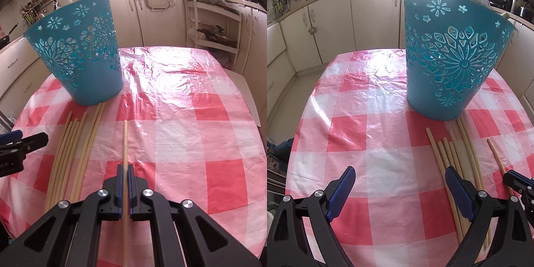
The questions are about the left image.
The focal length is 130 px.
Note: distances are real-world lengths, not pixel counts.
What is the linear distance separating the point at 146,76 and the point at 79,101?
0.13 meters

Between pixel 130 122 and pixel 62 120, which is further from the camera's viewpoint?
pixel 62 120

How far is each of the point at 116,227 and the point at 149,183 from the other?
0.06 meters

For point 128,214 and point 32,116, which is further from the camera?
point 32,116

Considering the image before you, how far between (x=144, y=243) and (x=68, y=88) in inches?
8.70

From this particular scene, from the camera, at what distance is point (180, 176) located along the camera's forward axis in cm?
11.8

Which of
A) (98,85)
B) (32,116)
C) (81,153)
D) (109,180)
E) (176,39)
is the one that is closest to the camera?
(109,180)

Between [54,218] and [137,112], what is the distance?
6.12 inches

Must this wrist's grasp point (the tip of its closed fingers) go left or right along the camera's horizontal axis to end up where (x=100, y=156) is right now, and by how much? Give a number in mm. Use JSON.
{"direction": "left", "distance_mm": 32}

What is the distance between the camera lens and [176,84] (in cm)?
19.7

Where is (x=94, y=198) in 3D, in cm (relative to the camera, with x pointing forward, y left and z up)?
(7.0, 2.5, -4.2)

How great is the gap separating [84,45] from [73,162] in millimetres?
145

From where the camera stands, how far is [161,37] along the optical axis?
0.80 meters

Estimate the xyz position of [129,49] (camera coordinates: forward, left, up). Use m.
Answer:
(0.312, 0.007, 0.249)

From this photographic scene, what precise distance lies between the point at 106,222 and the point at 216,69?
1.089 feet

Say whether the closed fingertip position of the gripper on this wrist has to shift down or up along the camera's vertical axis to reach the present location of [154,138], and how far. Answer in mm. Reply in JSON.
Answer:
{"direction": "up", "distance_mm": 35}

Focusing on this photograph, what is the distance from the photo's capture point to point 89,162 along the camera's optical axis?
142mm

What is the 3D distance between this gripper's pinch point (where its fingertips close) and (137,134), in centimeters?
4.9

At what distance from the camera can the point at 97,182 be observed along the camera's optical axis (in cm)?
12.7

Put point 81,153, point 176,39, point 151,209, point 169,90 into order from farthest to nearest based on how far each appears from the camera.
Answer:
point 176,39
point 169,90
point 81,153
point 151,209

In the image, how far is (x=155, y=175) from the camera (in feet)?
0.40

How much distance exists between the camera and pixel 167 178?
0.12 meters

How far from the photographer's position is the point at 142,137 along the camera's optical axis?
151 mm

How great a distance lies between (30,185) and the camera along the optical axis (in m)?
0.13

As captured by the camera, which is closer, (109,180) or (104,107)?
(109,180)

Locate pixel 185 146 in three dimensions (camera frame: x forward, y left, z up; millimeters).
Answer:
(136, -59, -14)

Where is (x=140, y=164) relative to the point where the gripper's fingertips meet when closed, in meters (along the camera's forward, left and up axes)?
(0.004, -0.014, 0.007)
